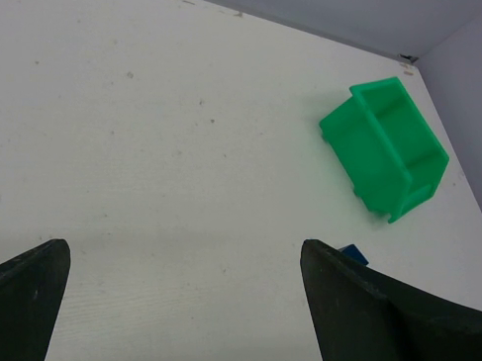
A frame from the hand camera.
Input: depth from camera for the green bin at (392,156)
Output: 19.1 inches
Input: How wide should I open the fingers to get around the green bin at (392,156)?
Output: 5.3 inches
